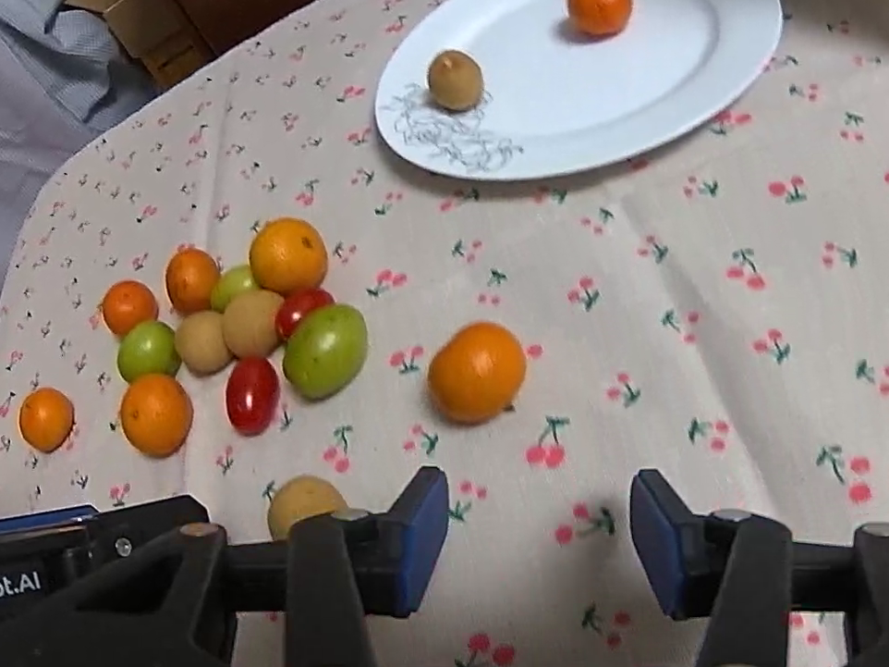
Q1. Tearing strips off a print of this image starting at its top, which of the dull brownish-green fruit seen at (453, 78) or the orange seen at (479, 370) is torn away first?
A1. the dull brownish-green fruit

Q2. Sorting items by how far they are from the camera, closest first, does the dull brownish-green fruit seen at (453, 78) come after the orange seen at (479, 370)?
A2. yes

